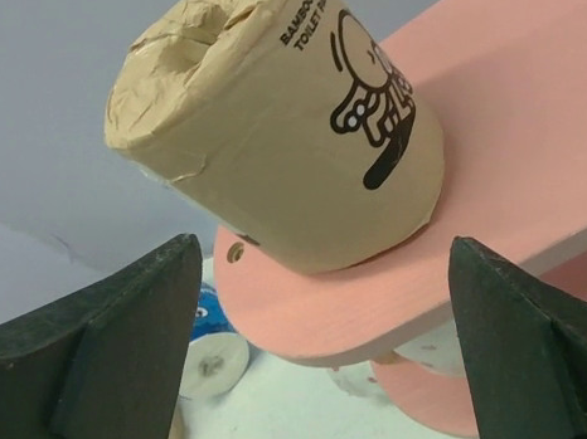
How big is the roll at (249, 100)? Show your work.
True span ≈ 13.9 cm
Edge pixels: (170, 10), (381, 251)
Span in pixels = √((381 − 170)² + (251 − 10)²) = 320 px
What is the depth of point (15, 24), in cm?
56.7
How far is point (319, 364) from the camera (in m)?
0.249
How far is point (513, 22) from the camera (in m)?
0.275
